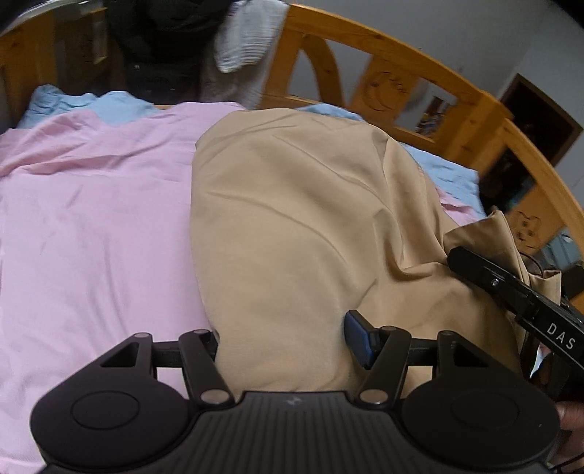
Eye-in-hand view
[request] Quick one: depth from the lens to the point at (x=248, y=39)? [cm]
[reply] 58.9
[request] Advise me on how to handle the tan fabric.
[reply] Grip it firmly by a gathered fold and lift slowly so it doesn't slip or snag.
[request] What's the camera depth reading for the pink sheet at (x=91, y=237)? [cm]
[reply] 20.4
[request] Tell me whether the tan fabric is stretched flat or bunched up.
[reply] It is bunched up, with loose folds and creases.
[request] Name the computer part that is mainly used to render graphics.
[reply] The graphics card (GPU).
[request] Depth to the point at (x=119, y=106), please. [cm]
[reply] 32.2
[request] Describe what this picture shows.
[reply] A black gripper is at a piece of tan fabric above a bed with pink and blue bedding and a wooden frame.
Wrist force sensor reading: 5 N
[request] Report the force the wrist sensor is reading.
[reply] The wrist sensor is reading 5 N.
